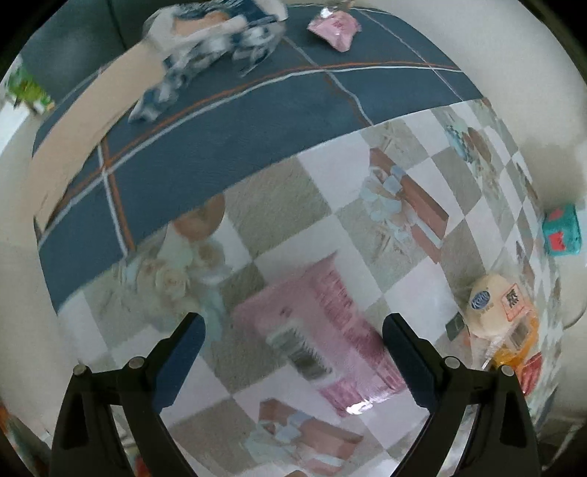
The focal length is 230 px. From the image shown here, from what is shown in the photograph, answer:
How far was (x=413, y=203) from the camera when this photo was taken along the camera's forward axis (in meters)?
0.163

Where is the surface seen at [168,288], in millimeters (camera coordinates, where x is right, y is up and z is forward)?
(-77, -30, 123)

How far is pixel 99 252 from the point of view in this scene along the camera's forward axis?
0.117 m

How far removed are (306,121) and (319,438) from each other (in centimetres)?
23.9

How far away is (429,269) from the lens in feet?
0.508

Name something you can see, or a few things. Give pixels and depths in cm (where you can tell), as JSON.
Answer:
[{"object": "pink snack packet", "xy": [323, 331]}, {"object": "checked table", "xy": [367, 264], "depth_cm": 14.6}]

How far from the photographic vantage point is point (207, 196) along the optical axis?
0.137m

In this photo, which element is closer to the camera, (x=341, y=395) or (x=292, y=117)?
(x=341, y=395)

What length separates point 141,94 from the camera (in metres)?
0.143

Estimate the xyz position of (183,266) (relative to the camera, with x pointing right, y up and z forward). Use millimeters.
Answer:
(-68, -16, 127)

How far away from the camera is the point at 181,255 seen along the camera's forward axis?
12.8cm

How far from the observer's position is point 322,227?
0.146 m

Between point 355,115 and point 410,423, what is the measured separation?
27.2 cm

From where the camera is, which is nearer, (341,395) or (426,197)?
(341,395)

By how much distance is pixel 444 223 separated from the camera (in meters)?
0.166

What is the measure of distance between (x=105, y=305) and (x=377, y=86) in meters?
0.306

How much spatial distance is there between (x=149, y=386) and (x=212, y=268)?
83mm

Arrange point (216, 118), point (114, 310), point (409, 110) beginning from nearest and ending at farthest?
1. point (114, 310)
2. point (216, 118)
3. point (409, 110)
